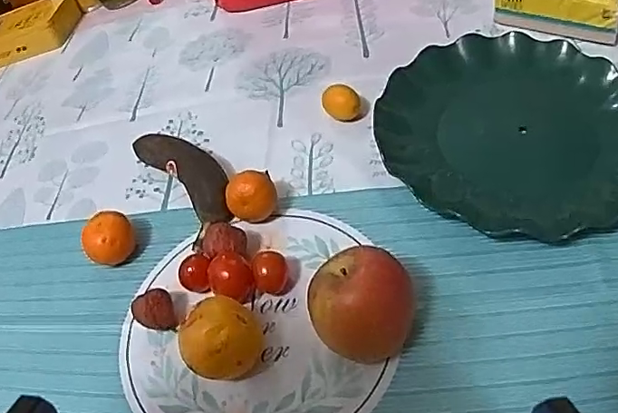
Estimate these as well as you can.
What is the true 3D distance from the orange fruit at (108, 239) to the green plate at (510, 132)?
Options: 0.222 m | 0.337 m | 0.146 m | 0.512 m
0.337 m
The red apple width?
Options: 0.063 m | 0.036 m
0.063 m
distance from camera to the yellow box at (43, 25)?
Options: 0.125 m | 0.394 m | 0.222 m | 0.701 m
0.701 m
